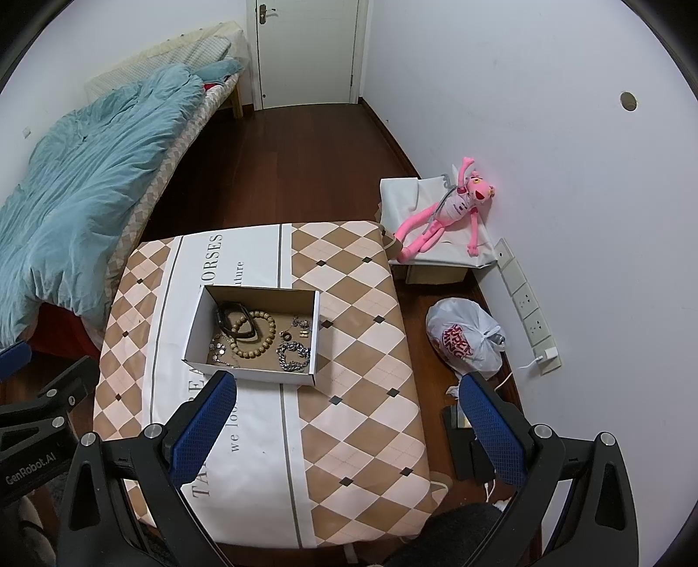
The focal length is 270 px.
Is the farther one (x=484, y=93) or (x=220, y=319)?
(x=484, y=93)

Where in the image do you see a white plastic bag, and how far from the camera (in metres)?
(465, 340), 0.704 metres

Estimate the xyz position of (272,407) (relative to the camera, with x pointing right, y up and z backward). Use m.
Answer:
(-0.106, -0.159, -0.353)

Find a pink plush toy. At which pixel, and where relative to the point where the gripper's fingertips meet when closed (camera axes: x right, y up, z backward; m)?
[449, 210], offset (0.352, 0.334, -0.715)

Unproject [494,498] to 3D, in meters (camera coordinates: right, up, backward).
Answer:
(0.496, -0.680, -0.613)

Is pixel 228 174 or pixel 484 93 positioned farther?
pixel 228 174

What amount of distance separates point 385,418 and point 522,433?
323 mm

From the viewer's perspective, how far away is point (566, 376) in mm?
524

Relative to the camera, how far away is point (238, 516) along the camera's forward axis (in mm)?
259

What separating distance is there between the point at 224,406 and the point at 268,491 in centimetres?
30.5

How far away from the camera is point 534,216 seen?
59.4 cm

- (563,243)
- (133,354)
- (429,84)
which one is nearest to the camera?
(133,354)

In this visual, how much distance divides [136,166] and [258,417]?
0.750m

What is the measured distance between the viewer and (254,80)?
1.630 metres

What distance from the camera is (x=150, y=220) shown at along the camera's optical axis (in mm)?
1136

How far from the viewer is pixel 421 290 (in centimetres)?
99.7

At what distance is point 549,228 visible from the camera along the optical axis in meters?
0.548

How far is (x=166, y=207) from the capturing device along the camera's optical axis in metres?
1.191

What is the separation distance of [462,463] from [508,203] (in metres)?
0.823
